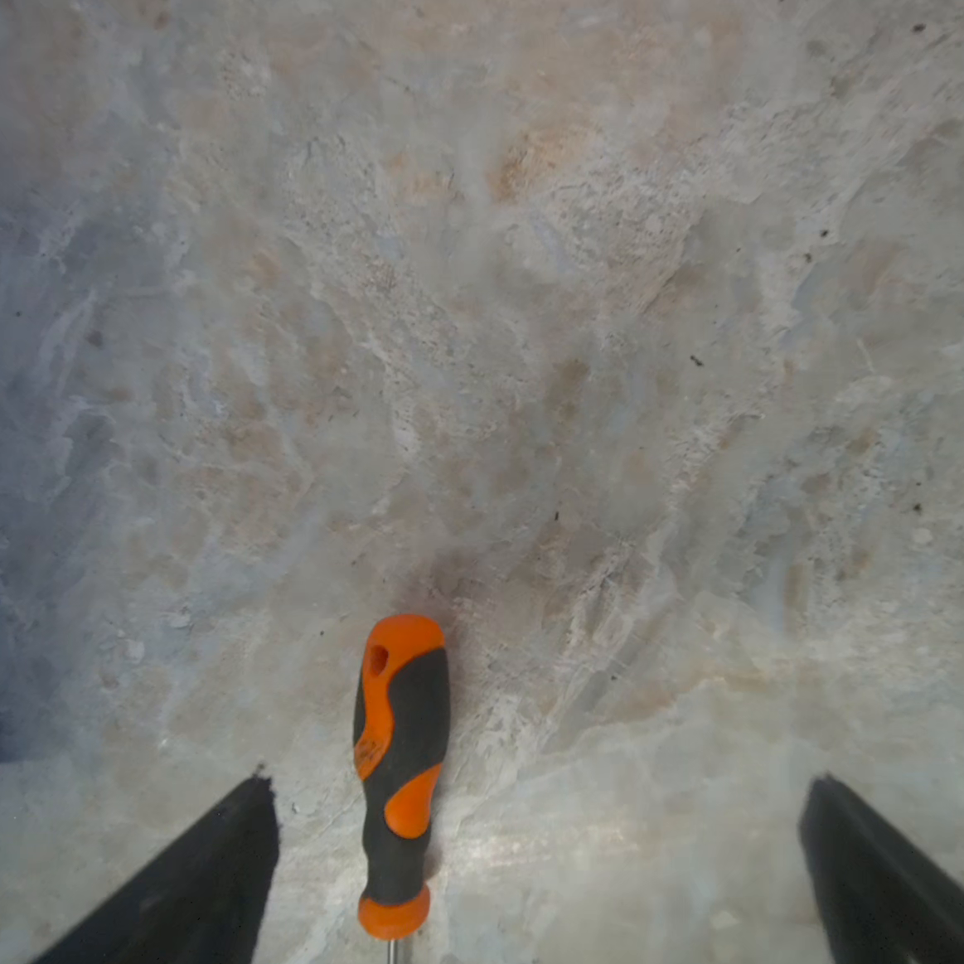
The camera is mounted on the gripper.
The screwdriver located at <404, 684>: left or right of the hand? Answer: Left.
In the approach direction, what's the distance between the fingertips and the screwdriver located at <404, 684> in mm? Answer: Roughly 46 mm.
